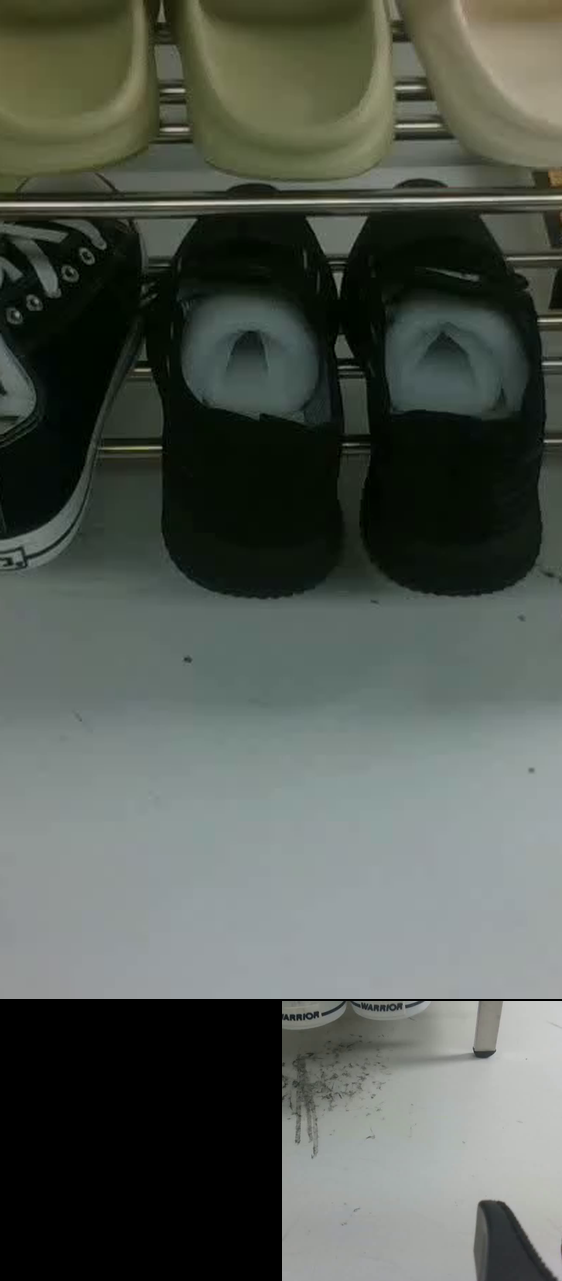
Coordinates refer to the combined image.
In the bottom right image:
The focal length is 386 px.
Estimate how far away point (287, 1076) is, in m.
0.38
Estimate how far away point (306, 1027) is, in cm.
30.4
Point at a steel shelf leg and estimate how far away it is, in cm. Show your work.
Pixel: (487, 1018)
Edges: (476, 1017), (500, 1019)
Apparent size = √((500 - 476)² + (1019 - 1017)²) = 24 px
Real size ≈ 2.1 cm
Distance = focal length · real size / apparent size = 386 · 2.1 / 24 = 33.8 cm
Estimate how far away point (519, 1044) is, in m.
0.40
